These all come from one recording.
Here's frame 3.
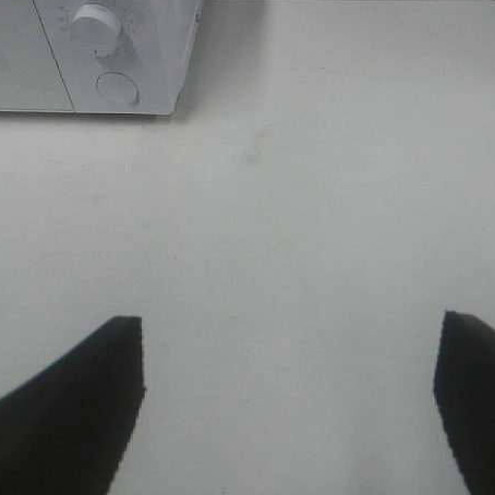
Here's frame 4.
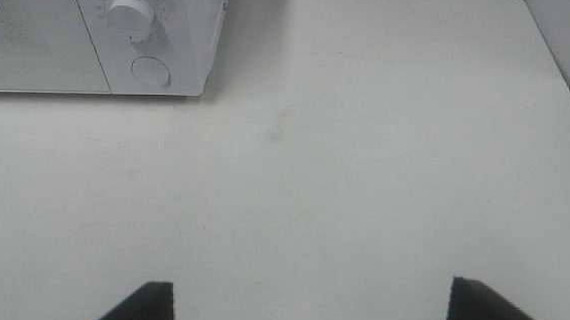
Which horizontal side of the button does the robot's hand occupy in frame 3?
right

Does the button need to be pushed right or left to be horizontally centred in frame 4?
right

